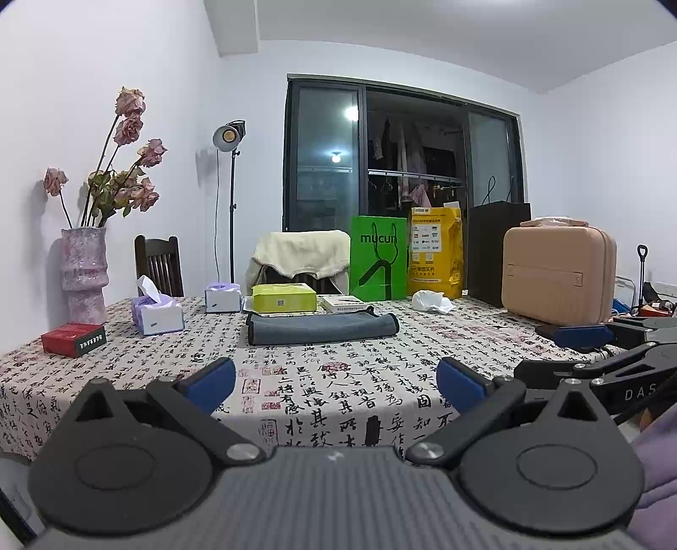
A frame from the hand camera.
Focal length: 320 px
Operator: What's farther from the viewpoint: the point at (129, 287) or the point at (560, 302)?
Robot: The point at (129, 287)
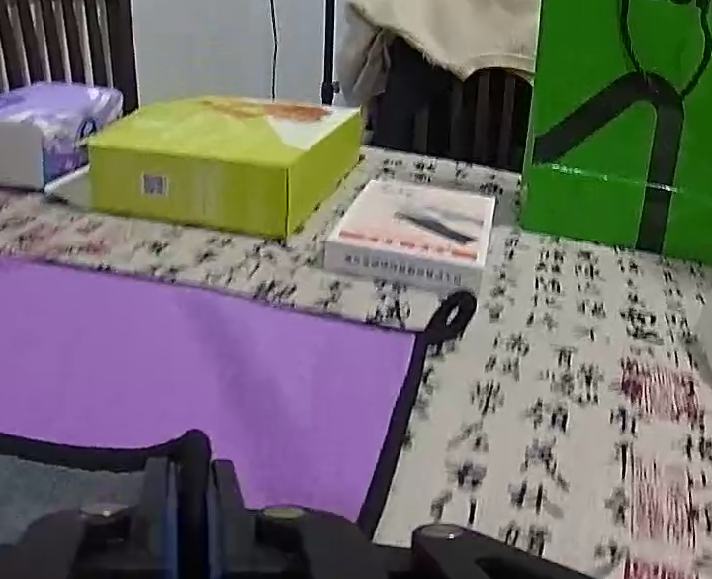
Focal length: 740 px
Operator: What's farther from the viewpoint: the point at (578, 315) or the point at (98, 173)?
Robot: The point at (98, 173)
